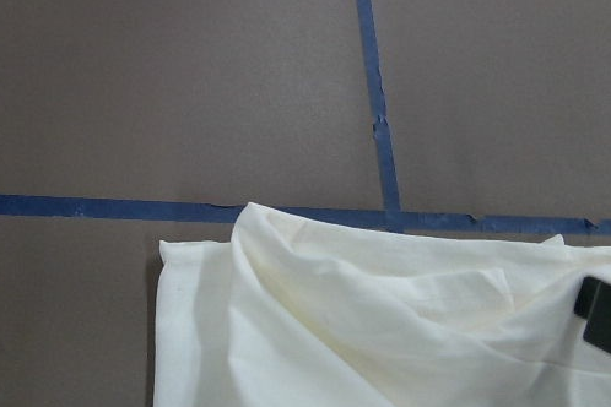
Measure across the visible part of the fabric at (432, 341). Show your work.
True span ~ 21.7 cm
Edges: (156, 341), (583, 341)
Apparent span = 583 - 156 = 427 px
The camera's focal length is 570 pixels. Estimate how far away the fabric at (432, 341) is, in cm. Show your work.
Distance from the camera = focal length * true span / apparent span = 570 * 21.7 / 427 = 29.0 cm
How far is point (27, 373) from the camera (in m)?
0.25
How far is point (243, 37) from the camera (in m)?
0.33
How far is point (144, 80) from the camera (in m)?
0.31
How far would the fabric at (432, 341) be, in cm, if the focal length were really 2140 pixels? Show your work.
Distance from the camera = focal length * true span / apparent span = 2140 * 21.7 / 427 = 108.8 cm
